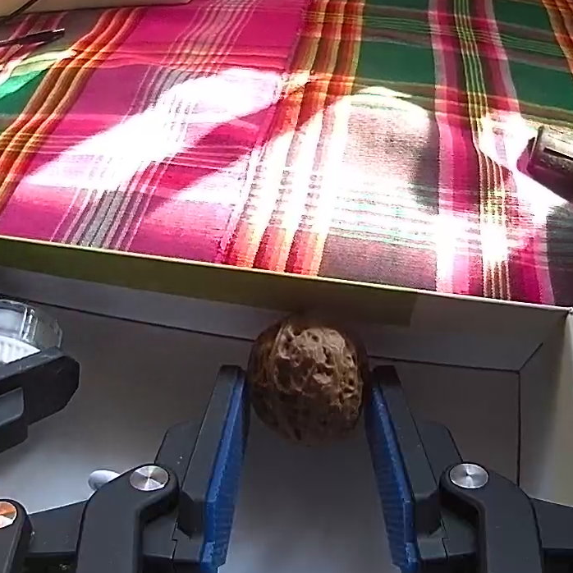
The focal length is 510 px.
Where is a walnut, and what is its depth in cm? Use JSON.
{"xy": [307, 372], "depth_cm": 10.5}
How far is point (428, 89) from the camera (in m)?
0.210
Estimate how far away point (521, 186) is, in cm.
17.2
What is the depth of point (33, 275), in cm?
13.4
